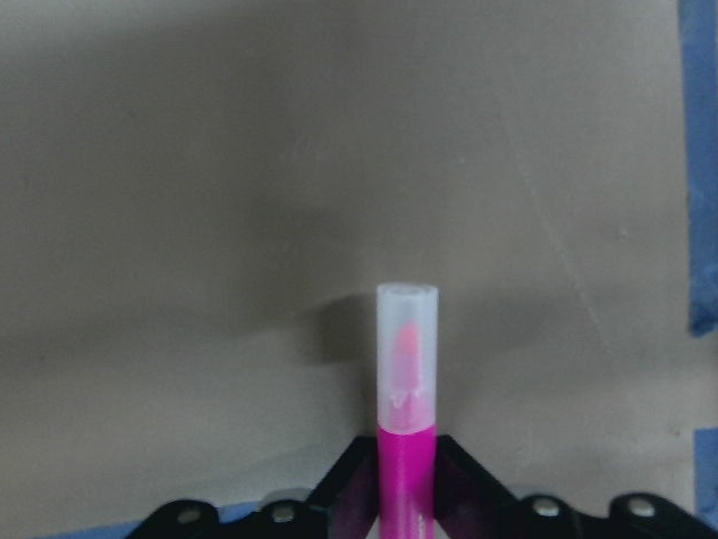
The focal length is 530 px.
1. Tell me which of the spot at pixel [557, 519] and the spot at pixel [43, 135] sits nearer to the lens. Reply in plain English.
Comparing the spot at pixel [557, 519] with the spot at pixel [43, 135], the nearer to the camera is the spot at pixel [557, 519].
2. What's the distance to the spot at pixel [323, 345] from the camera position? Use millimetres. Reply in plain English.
The spot at pixel [323, 345] lies at roughly 152 mm from the camera.
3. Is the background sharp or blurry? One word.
Blurry
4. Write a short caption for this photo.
A robot gripper holds a bright pink marker above a plain, dull surface.
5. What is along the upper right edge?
It is a strip of blue tape.
